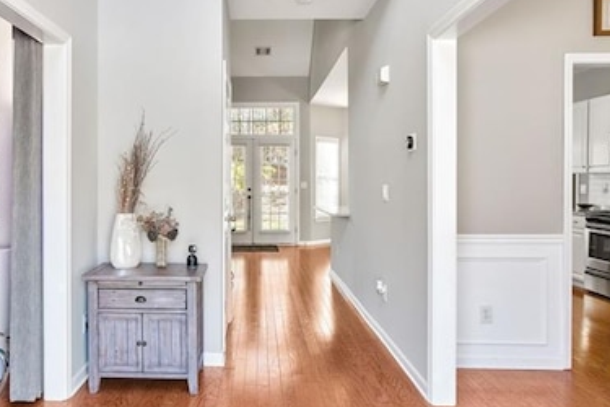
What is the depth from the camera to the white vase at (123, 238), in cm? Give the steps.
Edge pixels: (125, 213), (125, 269)
True size across the view ≈ 36.3 cm
Size in pixels = 269 - 213 = 56 px
Focal length ≈ 480 px
Depth = focal length * true size / size in pixels = 480 * 36.3 / 56 = 311.1 cm
